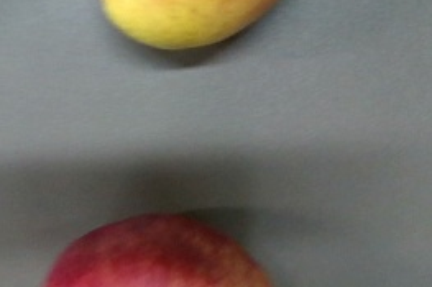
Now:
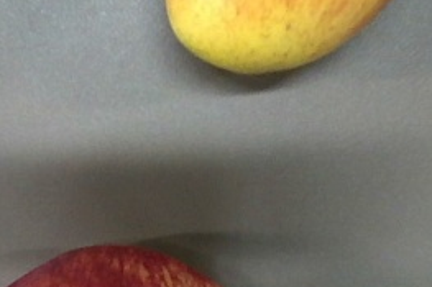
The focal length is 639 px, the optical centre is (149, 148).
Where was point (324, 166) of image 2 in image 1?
[244, 132]
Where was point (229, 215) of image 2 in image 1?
[162, 173]
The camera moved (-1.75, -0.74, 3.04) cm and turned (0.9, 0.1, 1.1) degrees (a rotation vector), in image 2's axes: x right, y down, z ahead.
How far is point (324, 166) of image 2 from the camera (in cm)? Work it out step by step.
Same point in image 1: (244, 132)
Lens distortion: small
Without the rotation = (244, 132) rotated by (-0.9, -0.1, -1.1) degrees = (243, 140)
Shift in x = 243 - 324 = -81 px
Pixels from centre = 243 - 149 = 94 px
Depth = (focal length × move right - pixels from centre × move ahead) / shift = (639 × (-1.75) - 94 × 3.04) / (-81) = (-1118.25 - 285.76) / (-81) = -1404.01 / (-81) = 17.3 cm
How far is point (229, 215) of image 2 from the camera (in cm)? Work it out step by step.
Same point in image 1: (162, 173)
Lens distortion: small
Without the rotation = (162, 173) rotated by (-0.9, -0.1, -1.1) degrees = (161, 183)
Shift in x = 161 - 229 = -68 px
Pixels from centre = 161 - 149 = 12 px
Depth = (focal length × move right - pixels from centre × move ahead) / shift = (639 × (-1.75) - 12 × 3.04) / (-68) = (-1118.25 - 36.48) / (-68) = -1154.73 / (-68) = 17.0 cm
